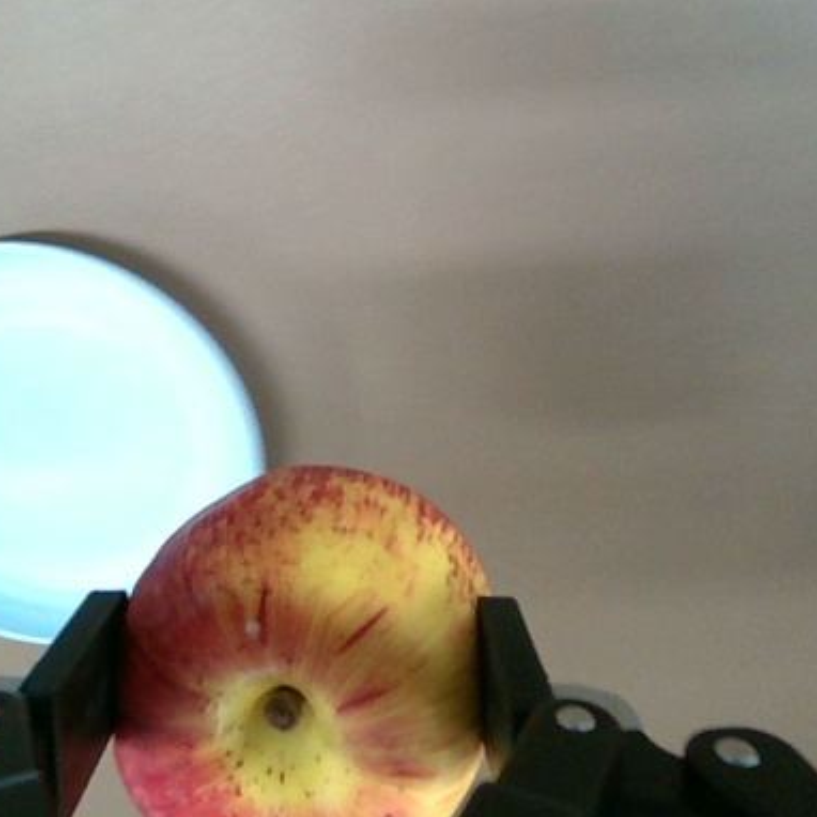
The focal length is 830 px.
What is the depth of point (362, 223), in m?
0.348
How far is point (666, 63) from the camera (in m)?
0.321
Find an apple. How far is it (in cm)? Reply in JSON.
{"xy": [300, 681], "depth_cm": 13.4}
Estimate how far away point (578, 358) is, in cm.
36.6
